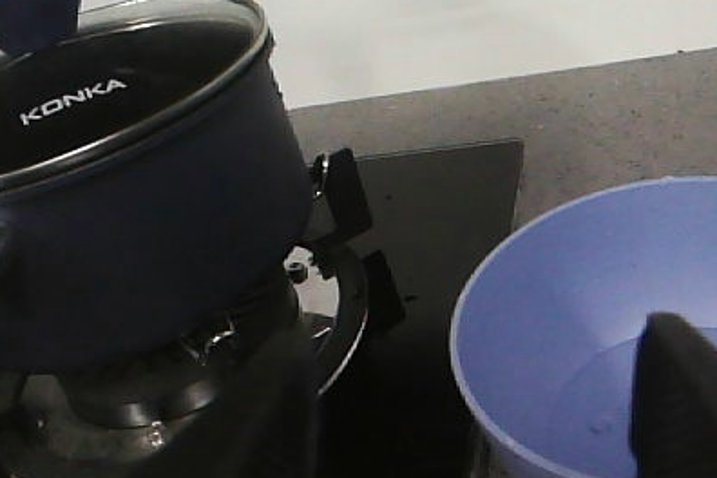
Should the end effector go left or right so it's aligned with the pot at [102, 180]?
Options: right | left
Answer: left
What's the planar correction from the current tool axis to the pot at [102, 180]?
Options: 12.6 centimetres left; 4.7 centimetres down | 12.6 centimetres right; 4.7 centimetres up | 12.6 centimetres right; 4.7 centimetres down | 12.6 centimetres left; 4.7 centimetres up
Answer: 12.6 centimetres left; 4.7 centimetres down
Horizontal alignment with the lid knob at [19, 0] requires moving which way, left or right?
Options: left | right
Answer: left
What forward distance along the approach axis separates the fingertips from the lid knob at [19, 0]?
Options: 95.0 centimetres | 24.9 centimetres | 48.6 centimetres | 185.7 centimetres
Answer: 24.9 centimetres
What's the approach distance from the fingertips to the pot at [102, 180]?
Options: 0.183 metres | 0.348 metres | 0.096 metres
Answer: 0.183 metres
